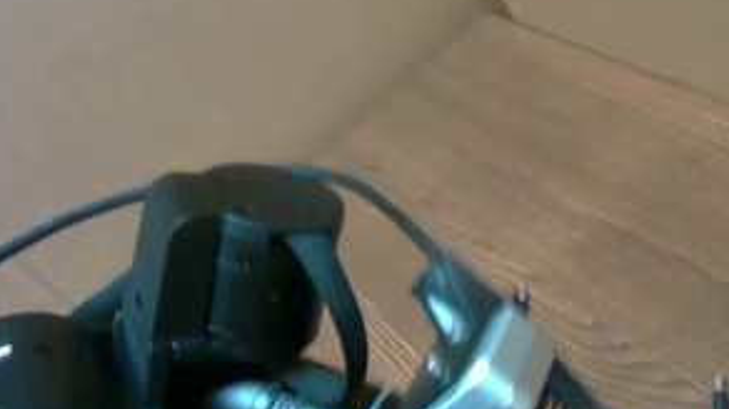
The spot at pixel [667, 18] — depth, in inches? Return JSON.

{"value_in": 29.2}

What depth does the camera see the spot at pixel [220, 305] at, in inches? Return JSON.

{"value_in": 12.4}

need distance the spot at pixel [335, 293] to the spot at pixel [687, 140]
(Unit: inches) Return JSON.

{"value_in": 21.1}

Does the spot at pixel [463, 250] appear closer to the camera than the spot at pixel [248, 208] in this picture? Return JSON.

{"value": false}

Which is nearer to the camera, would you say: the spot at pixel [687, 140] or the spot at pixel [215, 367]? Return JSON.

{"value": "spot at pixel [215, 367]"}

Tell me the distance from the viewpoint to the spot at pixel [335, 293]. (Unit: inches) Return JSON.

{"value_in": 12.6}

